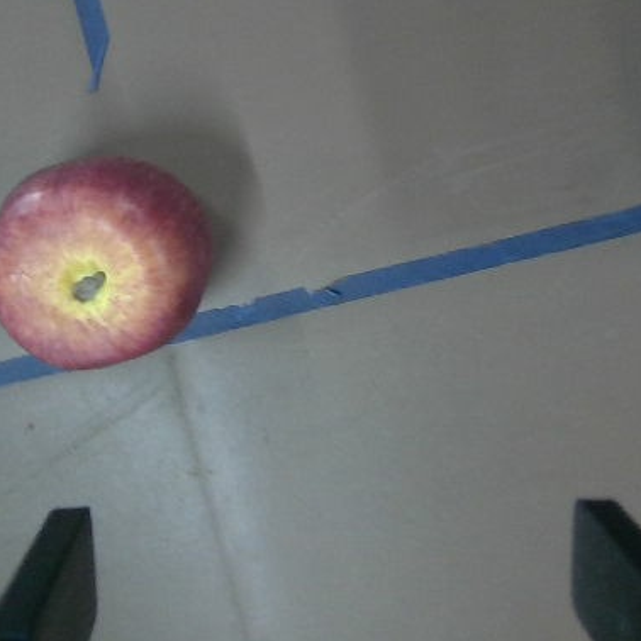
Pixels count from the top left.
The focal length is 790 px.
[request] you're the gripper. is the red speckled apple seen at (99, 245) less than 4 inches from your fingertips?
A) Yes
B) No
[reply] B
